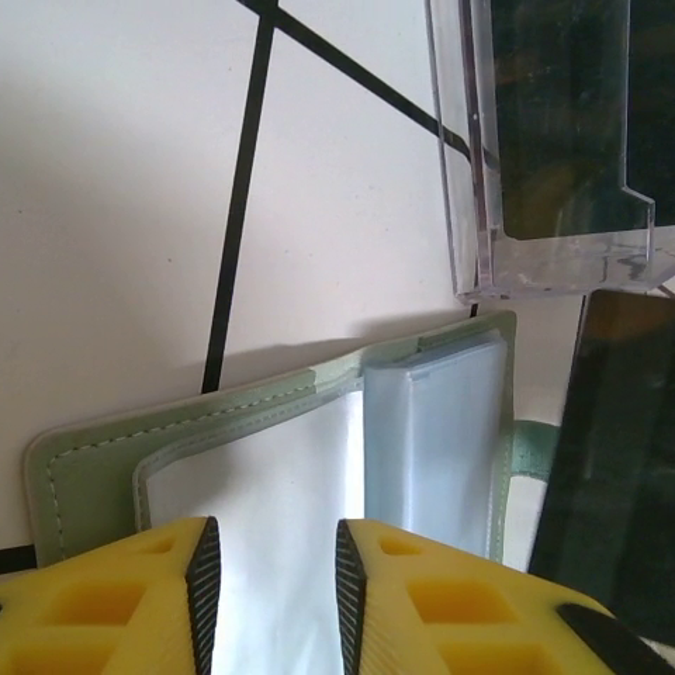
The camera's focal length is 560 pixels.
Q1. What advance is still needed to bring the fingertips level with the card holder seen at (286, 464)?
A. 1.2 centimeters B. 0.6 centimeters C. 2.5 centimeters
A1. C

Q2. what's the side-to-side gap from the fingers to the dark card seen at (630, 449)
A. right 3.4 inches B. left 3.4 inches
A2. A

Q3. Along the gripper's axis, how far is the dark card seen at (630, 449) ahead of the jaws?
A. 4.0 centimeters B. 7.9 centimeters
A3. A

